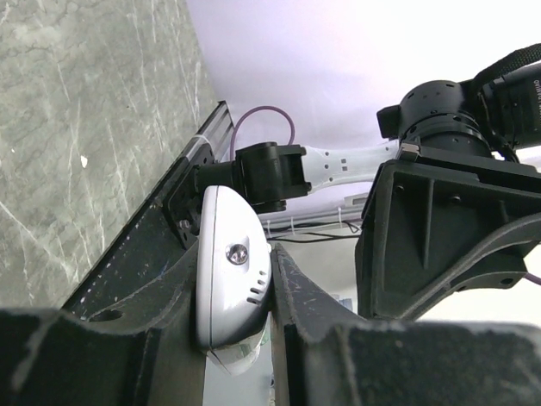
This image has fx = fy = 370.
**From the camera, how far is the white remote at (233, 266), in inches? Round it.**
4 inches.

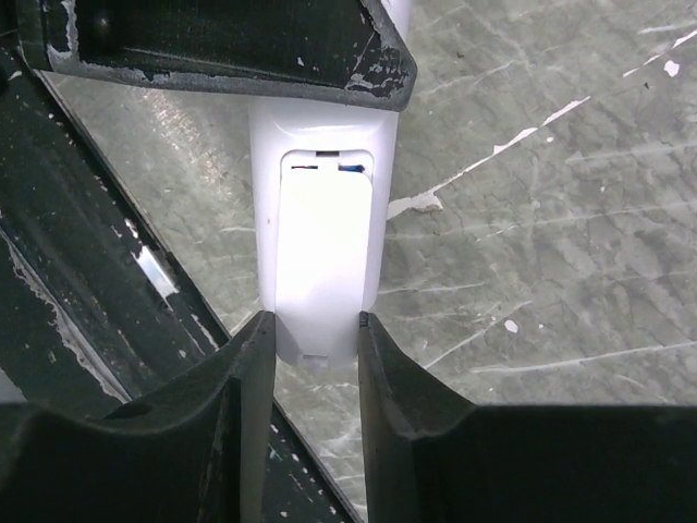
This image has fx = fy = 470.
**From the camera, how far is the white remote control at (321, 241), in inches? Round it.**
5 inches.

